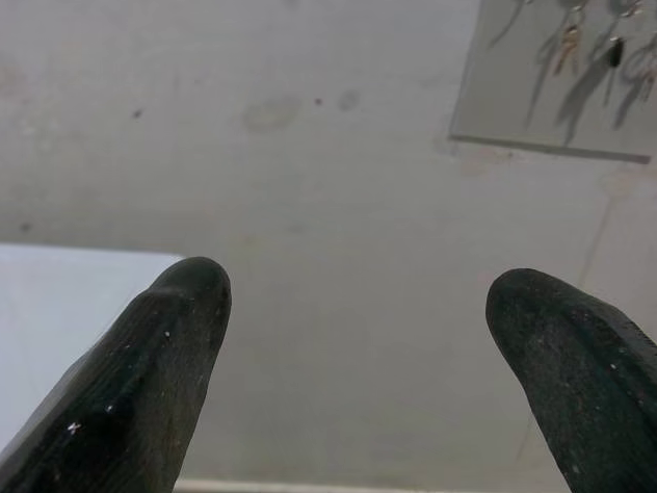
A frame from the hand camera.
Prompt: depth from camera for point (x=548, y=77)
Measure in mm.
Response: 556 millimetres

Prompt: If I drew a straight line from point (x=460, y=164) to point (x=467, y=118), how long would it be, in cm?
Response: 7 centimetres

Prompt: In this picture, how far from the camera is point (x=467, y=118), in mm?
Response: 585 millimetres

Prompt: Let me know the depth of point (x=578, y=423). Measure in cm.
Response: 7 centimetres

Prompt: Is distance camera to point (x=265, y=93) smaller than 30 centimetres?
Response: No

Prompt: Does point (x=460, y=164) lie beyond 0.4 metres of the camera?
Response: Yes

